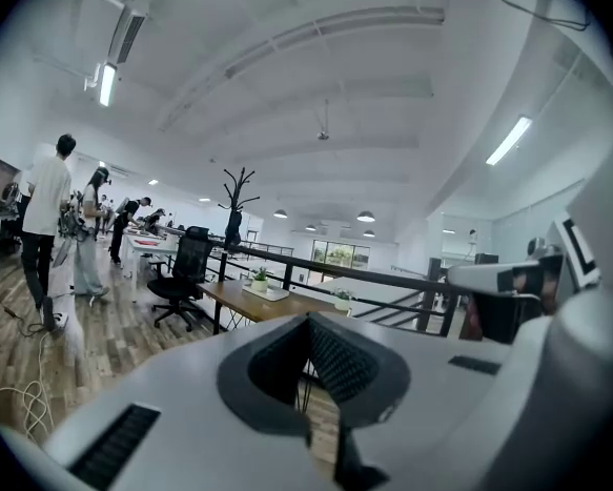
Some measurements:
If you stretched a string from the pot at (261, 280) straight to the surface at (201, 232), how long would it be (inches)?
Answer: 50.5in
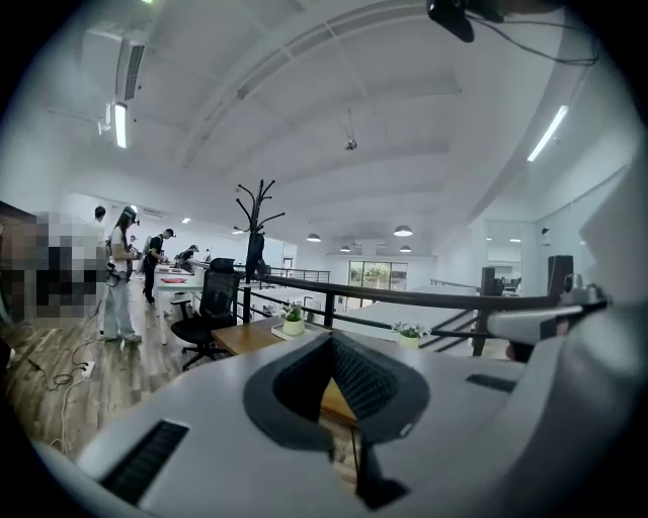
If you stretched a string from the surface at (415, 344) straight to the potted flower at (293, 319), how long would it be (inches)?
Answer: 26.2in
